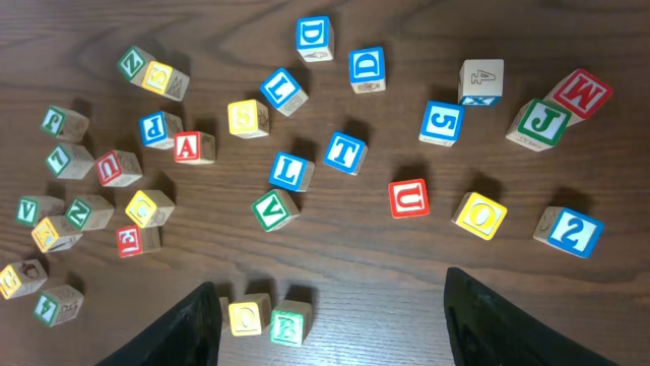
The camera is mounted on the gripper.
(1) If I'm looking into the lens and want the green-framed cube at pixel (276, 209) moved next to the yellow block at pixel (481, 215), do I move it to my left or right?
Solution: left
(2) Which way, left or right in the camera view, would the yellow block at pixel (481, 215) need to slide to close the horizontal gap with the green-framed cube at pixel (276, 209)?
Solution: left
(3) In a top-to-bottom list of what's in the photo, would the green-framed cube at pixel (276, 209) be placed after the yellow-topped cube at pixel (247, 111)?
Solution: yes
